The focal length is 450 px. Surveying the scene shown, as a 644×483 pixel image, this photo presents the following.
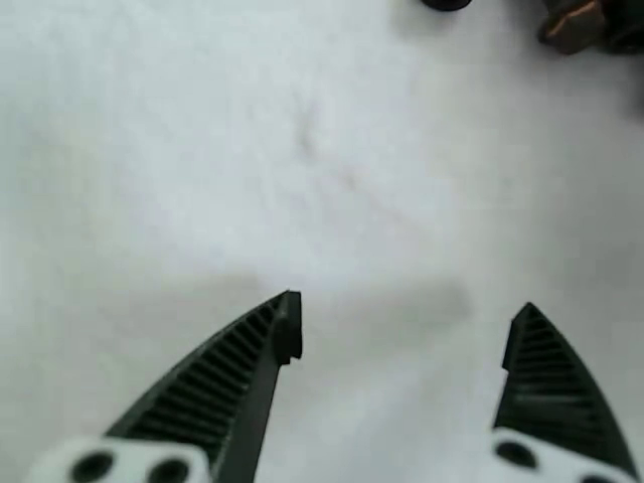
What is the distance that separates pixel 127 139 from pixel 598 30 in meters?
0.147

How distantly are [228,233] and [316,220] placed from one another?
0.028 metres

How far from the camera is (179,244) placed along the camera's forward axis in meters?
0.143

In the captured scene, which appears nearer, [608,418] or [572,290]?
[608,418]

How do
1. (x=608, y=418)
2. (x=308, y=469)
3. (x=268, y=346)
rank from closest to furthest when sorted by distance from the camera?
(x=608, y=418) < (x=268, y=346) < (x=308, y=469)

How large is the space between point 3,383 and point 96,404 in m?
0.031

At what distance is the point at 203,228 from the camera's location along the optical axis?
5.64 inches

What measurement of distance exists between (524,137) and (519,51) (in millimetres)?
28

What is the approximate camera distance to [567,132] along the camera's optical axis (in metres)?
0.139

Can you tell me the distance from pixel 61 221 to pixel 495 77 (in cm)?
14.5

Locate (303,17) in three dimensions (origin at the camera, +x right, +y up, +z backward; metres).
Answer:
(-0.006, 0.072, -0.148)

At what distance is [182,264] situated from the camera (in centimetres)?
14.2

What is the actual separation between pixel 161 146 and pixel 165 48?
0.033 m

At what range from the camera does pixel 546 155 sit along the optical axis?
13.9 centimetres

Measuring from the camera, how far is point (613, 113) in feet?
0.455

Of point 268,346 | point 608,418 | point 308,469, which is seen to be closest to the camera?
point 608,418

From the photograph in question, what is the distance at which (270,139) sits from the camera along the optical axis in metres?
0.145

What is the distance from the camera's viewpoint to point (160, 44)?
0.493 ft

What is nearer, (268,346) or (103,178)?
(268,346)

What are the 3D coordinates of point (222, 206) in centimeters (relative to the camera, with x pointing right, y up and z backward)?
(-3.1, 1.1, -14.4)

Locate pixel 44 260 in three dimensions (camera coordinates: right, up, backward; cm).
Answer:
(-8.8, -0.6, -14.5)

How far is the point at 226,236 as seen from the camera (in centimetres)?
14.2
